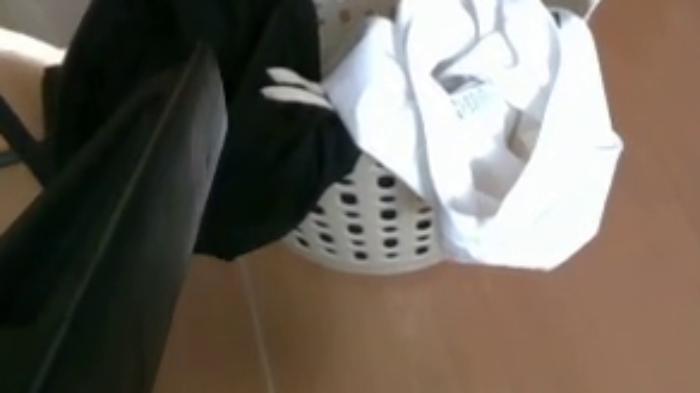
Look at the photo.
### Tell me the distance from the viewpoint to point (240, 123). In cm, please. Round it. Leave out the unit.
52

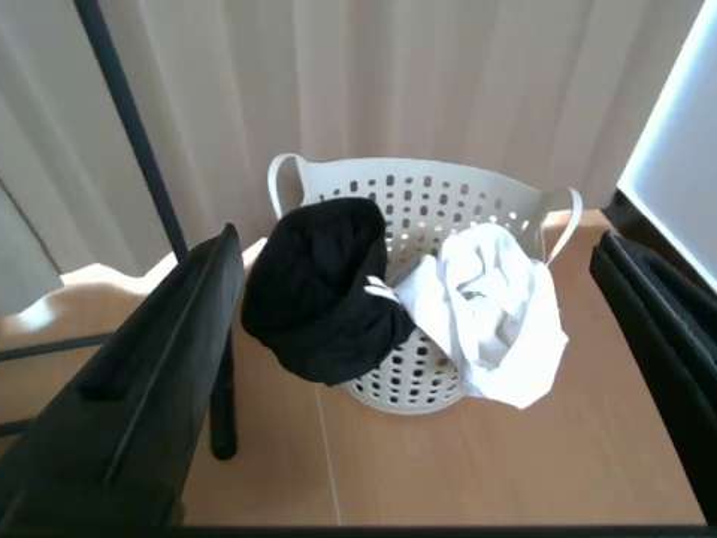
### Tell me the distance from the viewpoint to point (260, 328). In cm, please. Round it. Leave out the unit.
60

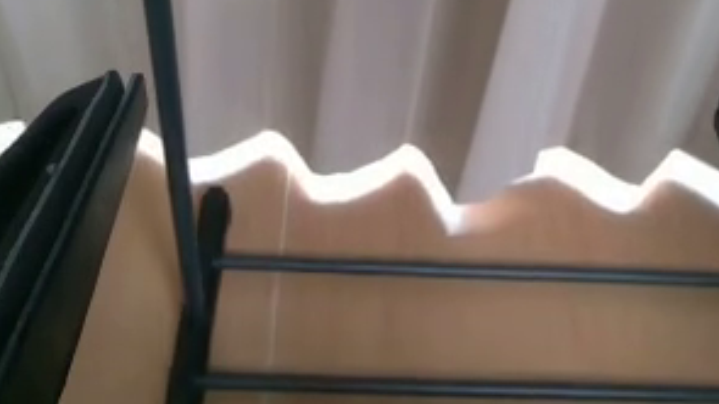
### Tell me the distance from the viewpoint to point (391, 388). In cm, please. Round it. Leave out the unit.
95

